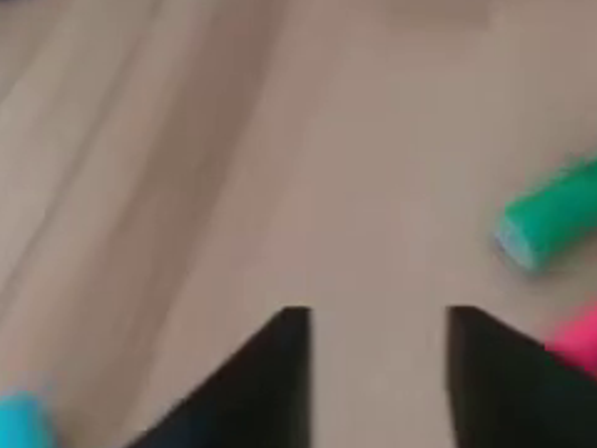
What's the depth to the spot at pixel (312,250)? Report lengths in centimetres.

22.6 centimetres

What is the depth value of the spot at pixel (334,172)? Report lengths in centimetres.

23.9 centimetres

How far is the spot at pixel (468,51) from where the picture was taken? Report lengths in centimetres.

25.6 centimetres

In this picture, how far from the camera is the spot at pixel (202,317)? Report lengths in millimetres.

220 millimetres

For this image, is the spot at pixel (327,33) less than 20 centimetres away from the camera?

no

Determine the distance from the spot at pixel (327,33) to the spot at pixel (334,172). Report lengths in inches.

2.3 inches

